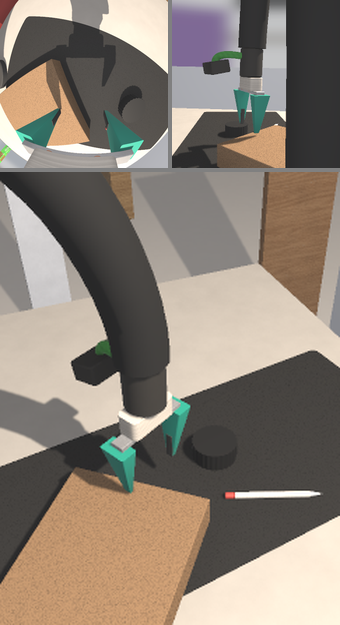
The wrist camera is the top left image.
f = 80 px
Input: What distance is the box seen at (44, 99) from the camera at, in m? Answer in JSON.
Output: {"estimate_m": 0.126}
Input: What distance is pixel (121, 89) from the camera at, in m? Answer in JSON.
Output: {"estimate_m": 0.156}
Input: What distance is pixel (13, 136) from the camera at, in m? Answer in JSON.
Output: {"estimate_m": 0.220}
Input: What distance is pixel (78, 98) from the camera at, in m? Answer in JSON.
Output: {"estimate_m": 0.164}
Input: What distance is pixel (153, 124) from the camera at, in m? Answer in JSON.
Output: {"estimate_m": 0.170}
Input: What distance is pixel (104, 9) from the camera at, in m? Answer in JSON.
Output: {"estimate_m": 0.126}
